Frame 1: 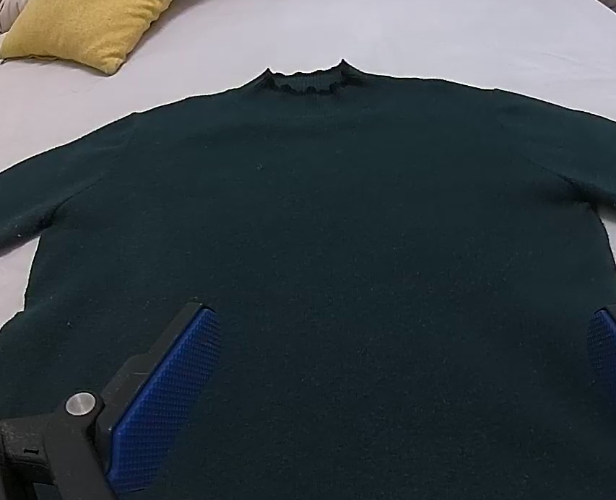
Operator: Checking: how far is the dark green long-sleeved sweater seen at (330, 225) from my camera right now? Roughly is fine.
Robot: Its depth is about 35 cm.
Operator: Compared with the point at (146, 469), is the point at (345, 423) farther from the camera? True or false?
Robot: True
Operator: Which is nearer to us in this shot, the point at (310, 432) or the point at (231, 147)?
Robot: The point at (310, 432) is the nearer one.
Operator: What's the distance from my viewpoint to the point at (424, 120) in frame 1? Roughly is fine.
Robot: I'd estimate 42 cm.
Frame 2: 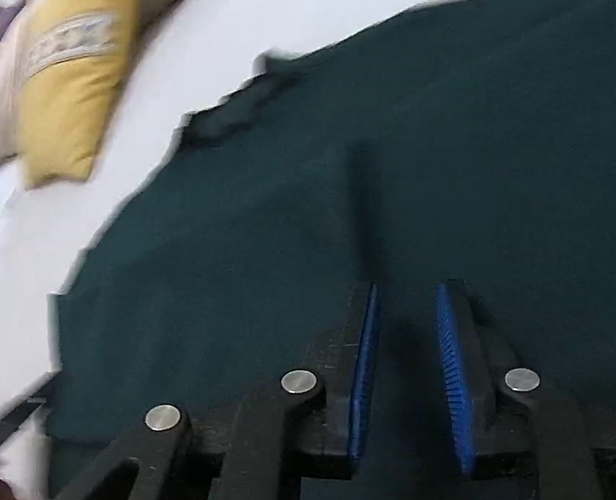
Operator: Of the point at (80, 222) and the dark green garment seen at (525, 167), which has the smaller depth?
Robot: It looks like the dark green garment seen at (525, 167) is nearer.
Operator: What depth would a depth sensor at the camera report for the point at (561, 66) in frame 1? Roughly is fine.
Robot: Maybe 47 cm.
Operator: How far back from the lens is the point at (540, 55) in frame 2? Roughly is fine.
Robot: I'd say 15 cm.
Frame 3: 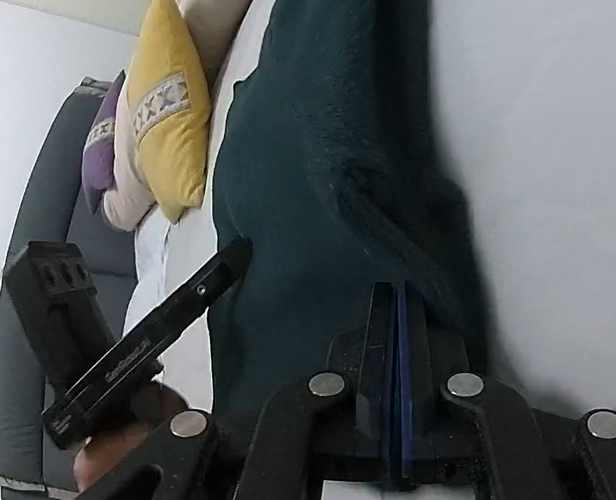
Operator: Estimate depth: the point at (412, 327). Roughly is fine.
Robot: 10 cm.
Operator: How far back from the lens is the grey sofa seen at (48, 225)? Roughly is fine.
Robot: Maybe 177 cm.
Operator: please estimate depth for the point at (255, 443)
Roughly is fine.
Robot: Its depth is about 7 cm.
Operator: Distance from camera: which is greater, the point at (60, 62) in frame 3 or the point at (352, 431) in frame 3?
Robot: The more distant is the point at (60, 62) in frame 3.
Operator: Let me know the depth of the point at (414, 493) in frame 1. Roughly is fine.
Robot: Roughly 21 cm from the viewpoint.
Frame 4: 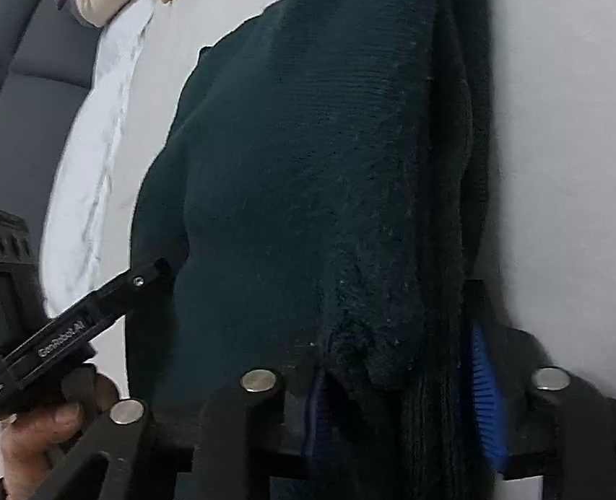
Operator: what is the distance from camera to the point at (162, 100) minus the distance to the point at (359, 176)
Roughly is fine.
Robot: The gap is 38 cm.
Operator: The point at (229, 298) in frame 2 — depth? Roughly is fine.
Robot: 23 cm or so.
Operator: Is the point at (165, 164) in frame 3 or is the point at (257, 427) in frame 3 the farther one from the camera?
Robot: The point at (165, 164) in frame 3 is more distant.
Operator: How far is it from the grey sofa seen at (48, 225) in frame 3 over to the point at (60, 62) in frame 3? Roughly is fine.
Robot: It comes to 134 cm.
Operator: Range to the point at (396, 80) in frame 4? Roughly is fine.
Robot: 10 cm from the camera.
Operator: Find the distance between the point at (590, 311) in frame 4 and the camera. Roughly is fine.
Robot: Looks like 7 cm.
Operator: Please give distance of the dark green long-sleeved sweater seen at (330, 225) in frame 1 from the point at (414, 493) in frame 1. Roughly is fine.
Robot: 21 cm
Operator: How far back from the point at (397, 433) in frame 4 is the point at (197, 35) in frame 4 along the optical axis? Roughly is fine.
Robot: About 33 cm.
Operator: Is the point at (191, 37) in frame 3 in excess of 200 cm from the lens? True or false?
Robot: False
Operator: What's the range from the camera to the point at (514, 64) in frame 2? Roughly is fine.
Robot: Looks like 16 cm.
